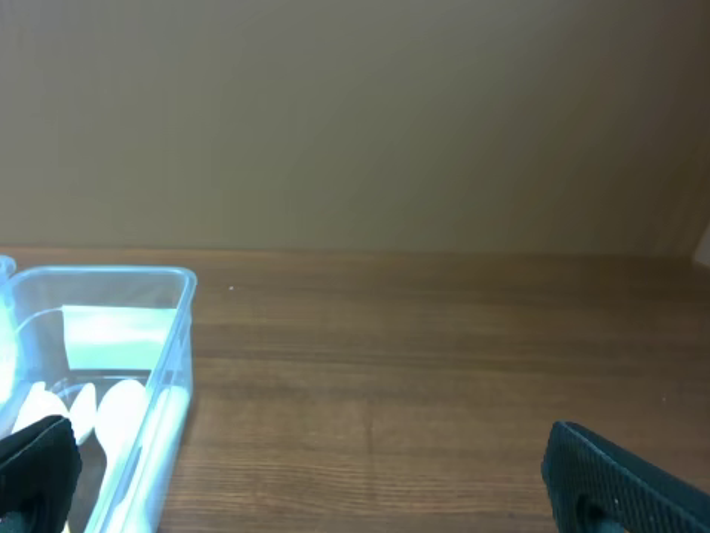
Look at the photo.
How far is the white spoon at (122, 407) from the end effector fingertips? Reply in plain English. Straight-line range from the fingertips to the white spoon at (122, 407): 11 in.
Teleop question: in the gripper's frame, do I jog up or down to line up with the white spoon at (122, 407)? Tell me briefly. Go down.
